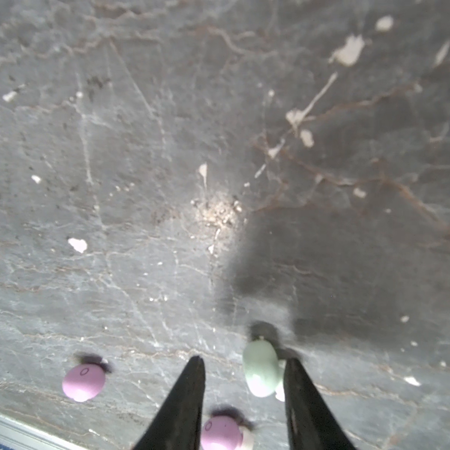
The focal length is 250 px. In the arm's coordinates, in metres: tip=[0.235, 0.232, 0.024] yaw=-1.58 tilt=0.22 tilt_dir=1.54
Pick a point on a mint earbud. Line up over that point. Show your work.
Mint earbud: at (261, 368)
Going straight down, the gripper lands at: (248, 345)
Error right in the image ~ 0.006 m
Error up in the image ~ -0.005 m
Image right, in the arm's axes = (cos(yaw), sin(yaw)) = (cos(-1.58), sin(-1.58)) = (-0.009, -1.000)
Image up, in the arm's axes = (-sin(yaw), cos(yaw)) = (1.000, -0.009)
Move = error right * image right + error up * image up = 0.006 * (-0.009, -1.000) + (-0.005) * (1.000, -0.009) = (-0.005, -0.006) m
Target = tip + move = (0.235, 0.232) + (-0.005, -0.006) = (0.230, 0.226) m
Length of the move = sqrt((-0.005)**2 + (-0.006)**2) = 0.008 m
Lined up to begin with (within 0.02 m)? 0.008 < 0.02, so yes
